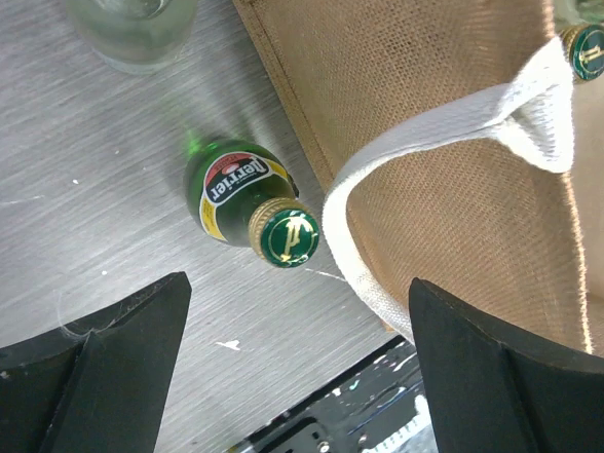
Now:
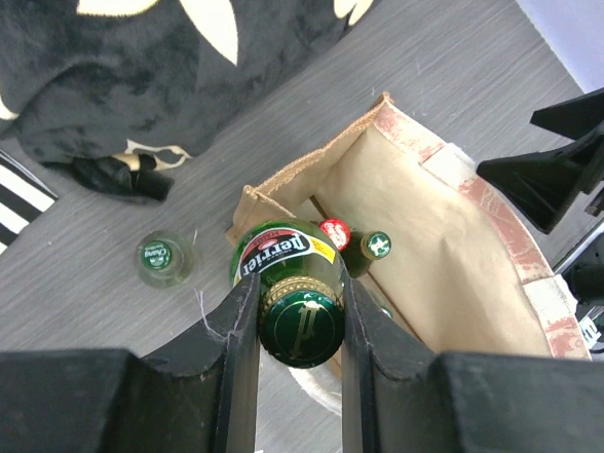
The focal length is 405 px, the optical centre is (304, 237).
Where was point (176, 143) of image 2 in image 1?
out of view
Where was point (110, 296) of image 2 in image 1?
[0, 57]
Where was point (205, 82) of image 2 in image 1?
out of view
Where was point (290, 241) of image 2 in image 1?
moved
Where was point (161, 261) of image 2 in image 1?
out of view
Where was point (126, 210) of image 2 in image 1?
out of view
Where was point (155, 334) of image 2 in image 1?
[89, 148]
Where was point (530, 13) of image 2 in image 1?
out of view
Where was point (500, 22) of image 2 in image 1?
out of view
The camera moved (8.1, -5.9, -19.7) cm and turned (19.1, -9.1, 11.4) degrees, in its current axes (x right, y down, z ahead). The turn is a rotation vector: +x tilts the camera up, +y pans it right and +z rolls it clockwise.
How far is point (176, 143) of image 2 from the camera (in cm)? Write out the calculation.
Match in image 1: out of view, so can't triangulate
Depth by eye ≈ 45.1 cm
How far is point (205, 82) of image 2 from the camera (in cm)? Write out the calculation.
Match in image 1: out of view, so can't triangulate
Depth by eye ≈ 38.2 cm
